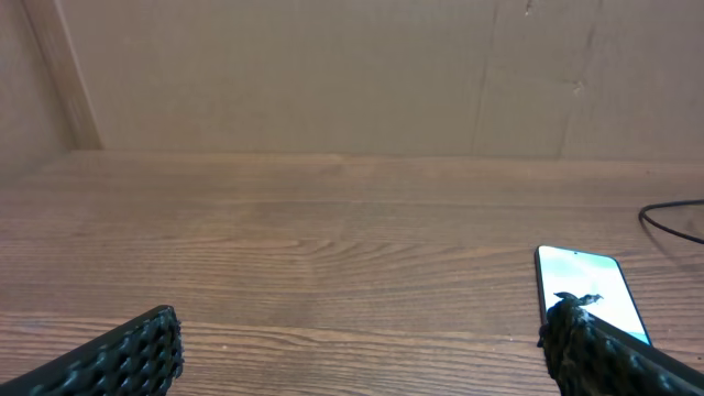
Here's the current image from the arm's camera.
[request] Give me the fingertip distance to the phone.
[reply] roughly 33.4 cm
